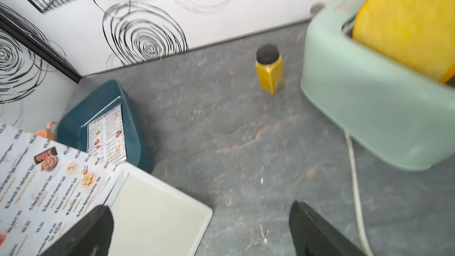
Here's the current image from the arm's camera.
Query: Suppose the picture is rotated 360 degrees. Which side of the gripper would the menu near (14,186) then be on, right or left?
Result: Left.
Query: The arm nudges the menu directly toward the yellow spice bottle near (268,58). In which image direction does the menu move, right or left?
Result: Right.
Query: If a grayscale depth render shows close things white and distant things black, which would be blacker, the menu or the yellow spice bottle near (268,58)?
Result: The yellow spice bottle.
Query: To come at the yellow spice bottle near (268,58) from its side facing the gripper, should you approach it from its right or left, in the camera's view?
Result: Left.
